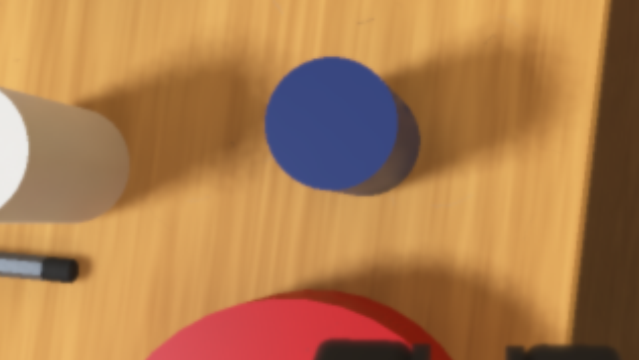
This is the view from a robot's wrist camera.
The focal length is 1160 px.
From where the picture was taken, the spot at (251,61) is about 15 in away.
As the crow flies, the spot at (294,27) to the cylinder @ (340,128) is 3 in.
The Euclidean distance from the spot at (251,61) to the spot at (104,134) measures 2 in.
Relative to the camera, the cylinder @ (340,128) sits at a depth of 12 in.
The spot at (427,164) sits 15 in from the camera.
